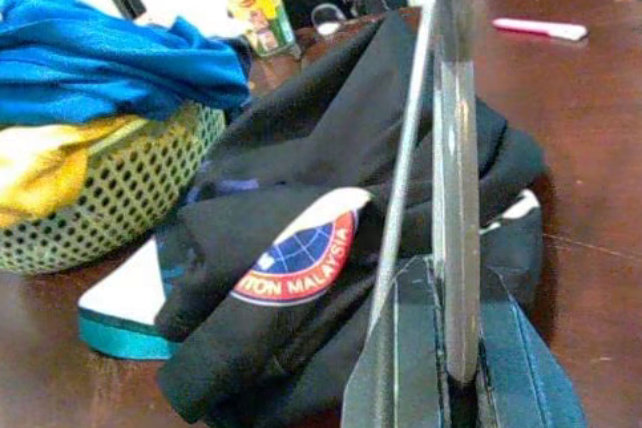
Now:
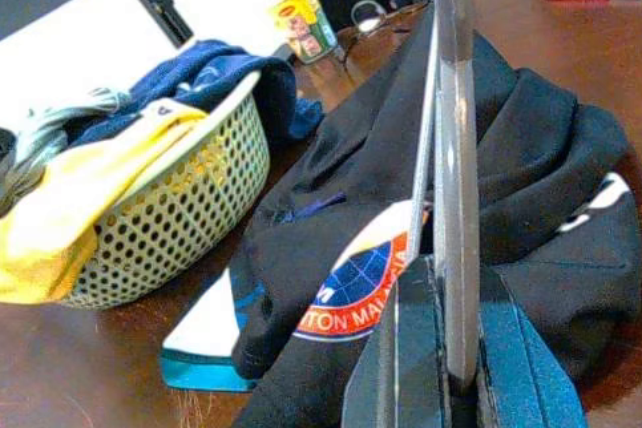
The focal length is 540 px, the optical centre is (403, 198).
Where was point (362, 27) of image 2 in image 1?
[320, 29]
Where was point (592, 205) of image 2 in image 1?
[505, 215]
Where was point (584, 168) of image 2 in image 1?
[504, 182]
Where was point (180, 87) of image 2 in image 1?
hidden
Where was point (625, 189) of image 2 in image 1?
[535, 204]
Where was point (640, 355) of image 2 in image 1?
hidden
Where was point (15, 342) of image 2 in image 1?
out of view
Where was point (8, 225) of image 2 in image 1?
out of view
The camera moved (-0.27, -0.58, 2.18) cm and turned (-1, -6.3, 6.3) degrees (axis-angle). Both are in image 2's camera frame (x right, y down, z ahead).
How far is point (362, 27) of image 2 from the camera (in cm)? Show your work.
Match in image 1: (320, 29)
Lens distortion: small
With the camera's turn undone = (320, 29) rotated by (1, 6.3, -6.3) degrees = (361, 28)
Shift in x = 361 - 362 = -1 px, too small to triangulate
Estimated depth: about 81.2 cm
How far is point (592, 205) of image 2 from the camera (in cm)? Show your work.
Match in image 1: (505, 215)
Lens distortion: small
With the camera's turn undone = (505, 215) rotated by (1, 6.3, -6.3) degrees = (569, 191)
Shift in x = 569 - 592 = -23 px
Pixels from centre = 569 - 403 = 166 px
Depth = (focal length * move right - pixels from centre * move ahead) / shift = (540 * (-0.27) - 166 * 2.18) / (-23) = (-145.8 - 361.88) / (-23) = -507.68 / (-23) = 22.1 cm
